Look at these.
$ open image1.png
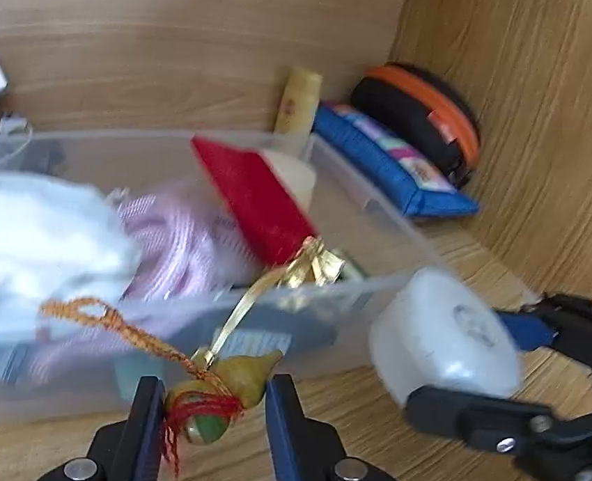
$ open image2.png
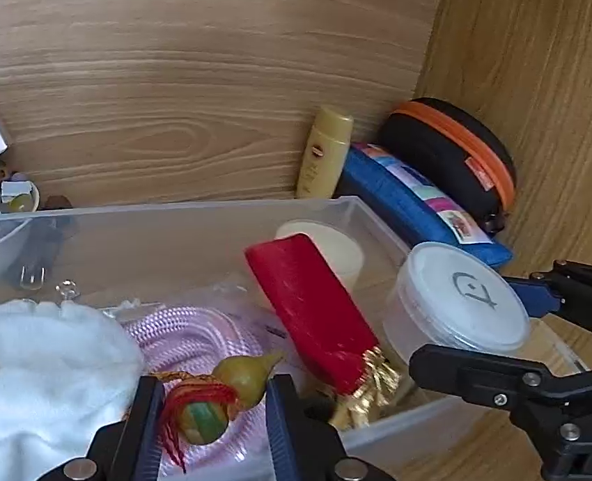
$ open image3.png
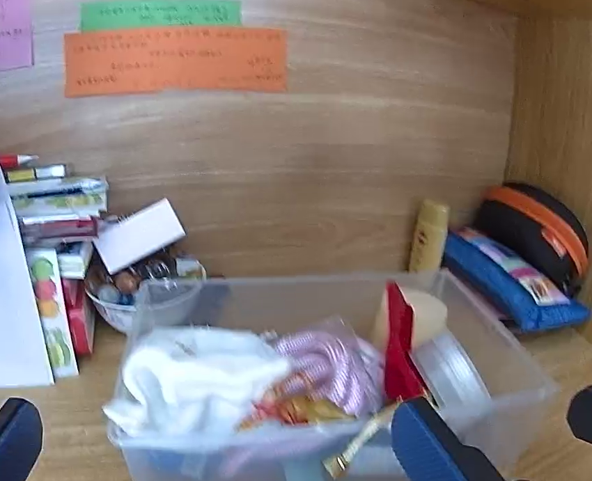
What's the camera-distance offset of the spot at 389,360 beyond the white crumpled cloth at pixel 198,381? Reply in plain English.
Roughly 2.0 in farther from the camera.
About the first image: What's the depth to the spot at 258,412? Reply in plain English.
The depth is 8.0 in.
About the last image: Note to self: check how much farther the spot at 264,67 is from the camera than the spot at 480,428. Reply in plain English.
6.8 in farther.
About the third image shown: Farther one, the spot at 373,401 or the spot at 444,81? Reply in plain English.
Looks like the spot at 444,81.
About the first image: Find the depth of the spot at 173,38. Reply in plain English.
Close to 13.9 in.
